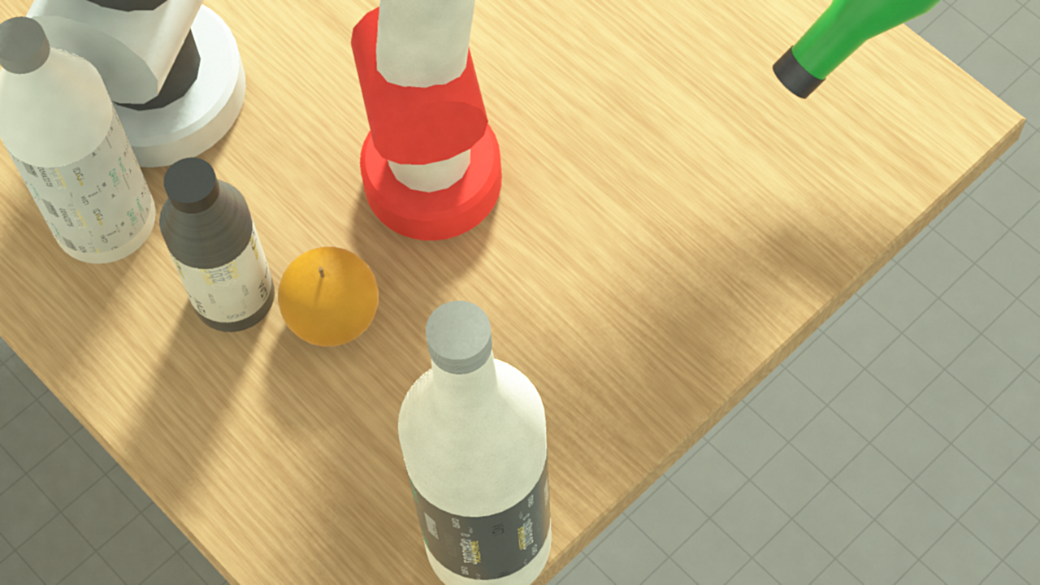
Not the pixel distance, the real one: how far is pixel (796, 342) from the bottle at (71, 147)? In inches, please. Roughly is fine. 18
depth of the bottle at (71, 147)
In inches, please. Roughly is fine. 44
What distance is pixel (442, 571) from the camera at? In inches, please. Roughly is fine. 44
